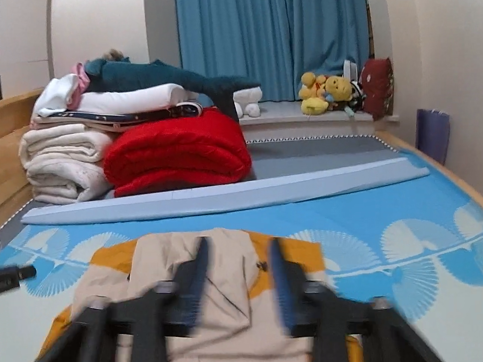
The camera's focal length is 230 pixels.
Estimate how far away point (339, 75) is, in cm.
167.1
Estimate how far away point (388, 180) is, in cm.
73.2
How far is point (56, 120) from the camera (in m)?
0.771
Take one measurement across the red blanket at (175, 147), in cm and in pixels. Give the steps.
Actual size ≈ 25.1 cm
Opposite edges: (172, 119), (180, 186)
Apparent size = √((180 − 172)² + (186 − 119)²) = 67 px
